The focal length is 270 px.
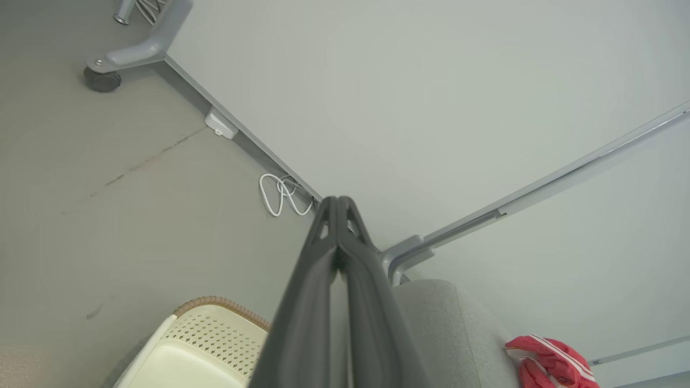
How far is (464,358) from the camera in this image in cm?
48.1

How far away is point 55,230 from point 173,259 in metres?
0.183

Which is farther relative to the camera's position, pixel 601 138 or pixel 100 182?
pixel 601 138

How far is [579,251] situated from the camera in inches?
33.62

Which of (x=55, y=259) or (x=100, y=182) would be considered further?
(x=100, y=182)

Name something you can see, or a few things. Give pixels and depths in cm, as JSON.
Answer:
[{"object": "clothing", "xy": [544, 366], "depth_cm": 48.7}]

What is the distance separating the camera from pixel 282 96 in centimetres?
70.9

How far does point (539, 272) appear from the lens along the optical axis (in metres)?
0.930

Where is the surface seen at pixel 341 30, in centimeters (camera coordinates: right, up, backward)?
(-0.7, 35.8, -60.6)

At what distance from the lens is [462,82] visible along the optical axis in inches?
24.97

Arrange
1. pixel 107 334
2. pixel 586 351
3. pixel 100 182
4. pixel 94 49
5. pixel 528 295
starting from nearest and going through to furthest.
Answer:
pixel 107 334, pixel 100 182, pixel 94 49, pixel 528 295, pixel 586 351

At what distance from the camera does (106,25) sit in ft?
2.224

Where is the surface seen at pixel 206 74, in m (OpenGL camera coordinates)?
(-0.373, 0.299, -0.701)

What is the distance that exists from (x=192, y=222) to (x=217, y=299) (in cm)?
27.1

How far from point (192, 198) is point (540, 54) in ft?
2.832

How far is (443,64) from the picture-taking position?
62.0 cm

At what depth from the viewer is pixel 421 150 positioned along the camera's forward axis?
29.27 inches

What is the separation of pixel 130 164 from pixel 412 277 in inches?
38.08
